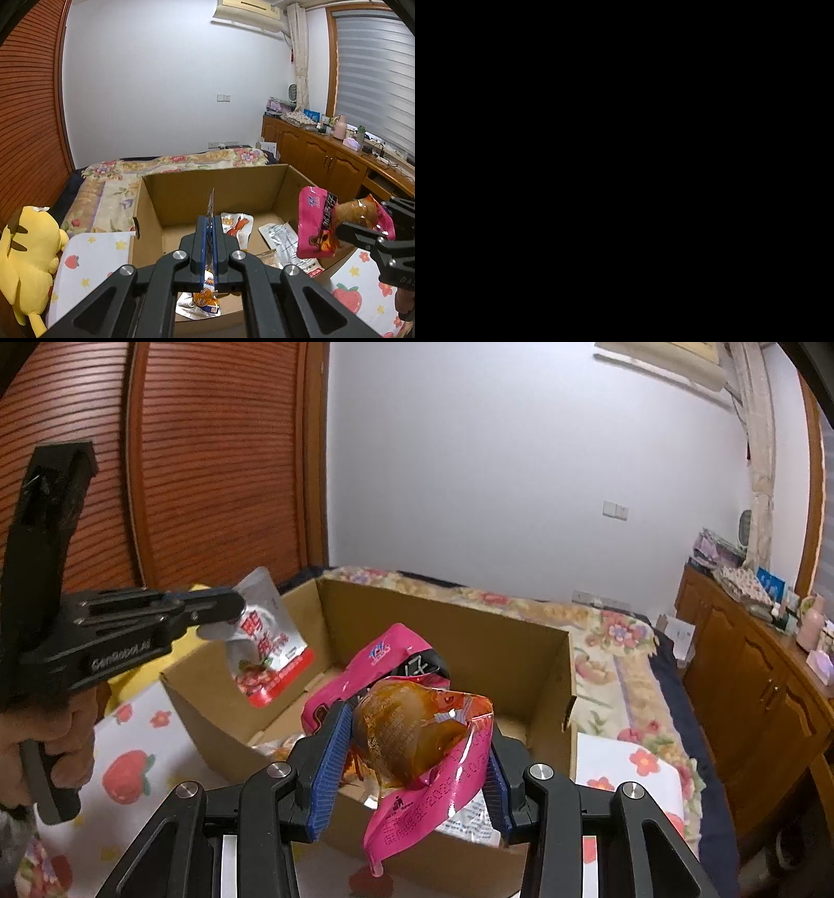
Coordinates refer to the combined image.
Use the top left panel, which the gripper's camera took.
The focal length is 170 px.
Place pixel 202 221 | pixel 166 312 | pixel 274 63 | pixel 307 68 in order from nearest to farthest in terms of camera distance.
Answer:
pixel 166 312
pixel 202 221
pixel 307 68
pixel 274 63

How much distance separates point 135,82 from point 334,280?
2082mm

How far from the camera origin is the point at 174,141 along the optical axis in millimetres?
2041

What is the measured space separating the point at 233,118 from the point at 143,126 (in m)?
1.106

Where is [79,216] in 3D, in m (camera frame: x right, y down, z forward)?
(-0.558, 0.200, 0.569)

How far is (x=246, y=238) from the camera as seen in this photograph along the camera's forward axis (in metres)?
0.298

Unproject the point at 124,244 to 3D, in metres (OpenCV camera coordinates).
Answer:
(-0.163, 0.145, 0.283)

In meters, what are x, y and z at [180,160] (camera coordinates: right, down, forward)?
(-0.198, -0.061, 1.258)

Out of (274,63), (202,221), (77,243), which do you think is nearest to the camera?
(202,221)

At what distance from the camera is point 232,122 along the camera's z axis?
2.124 m

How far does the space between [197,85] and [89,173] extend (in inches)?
57.51

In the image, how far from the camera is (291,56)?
71.37 inches

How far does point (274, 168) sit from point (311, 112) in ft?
5.982

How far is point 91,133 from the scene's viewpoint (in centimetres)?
167.5

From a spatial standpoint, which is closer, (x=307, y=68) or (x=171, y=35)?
(x=171, y=35)

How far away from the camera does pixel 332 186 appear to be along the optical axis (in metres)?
1.209

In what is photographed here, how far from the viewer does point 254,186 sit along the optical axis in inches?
13.56

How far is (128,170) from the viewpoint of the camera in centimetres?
110.1

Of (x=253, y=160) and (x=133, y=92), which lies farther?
(x=133, y=92)

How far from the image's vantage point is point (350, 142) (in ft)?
3.539

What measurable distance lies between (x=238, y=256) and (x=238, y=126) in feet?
7.267

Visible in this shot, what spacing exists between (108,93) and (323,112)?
8.068ft

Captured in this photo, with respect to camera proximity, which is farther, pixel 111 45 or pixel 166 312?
pixel 111 45
